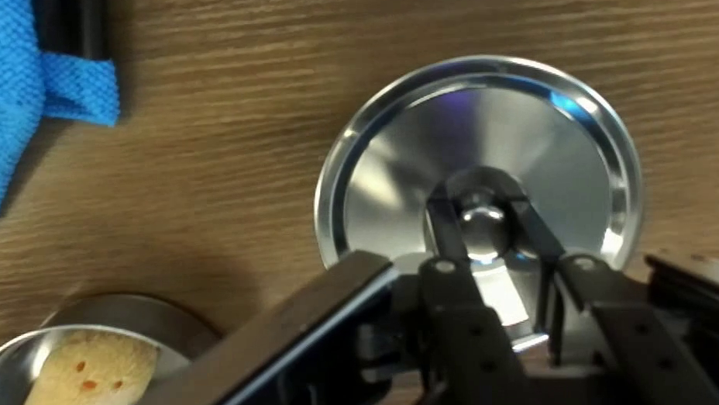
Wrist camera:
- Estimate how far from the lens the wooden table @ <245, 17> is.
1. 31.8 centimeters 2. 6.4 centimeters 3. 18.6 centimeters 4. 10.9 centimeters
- 3
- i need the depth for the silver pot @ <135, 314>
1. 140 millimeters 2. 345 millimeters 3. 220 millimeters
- 3
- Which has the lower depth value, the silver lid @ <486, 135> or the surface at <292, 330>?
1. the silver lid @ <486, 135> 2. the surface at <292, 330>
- 2
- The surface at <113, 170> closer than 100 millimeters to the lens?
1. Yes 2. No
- 2
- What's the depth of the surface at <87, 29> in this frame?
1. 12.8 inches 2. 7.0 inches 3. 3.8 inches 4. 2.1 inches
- 2
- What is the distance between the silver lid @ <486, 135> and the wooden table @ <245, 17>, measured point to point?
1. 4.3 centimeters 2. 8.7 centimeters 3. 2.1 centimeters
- 2
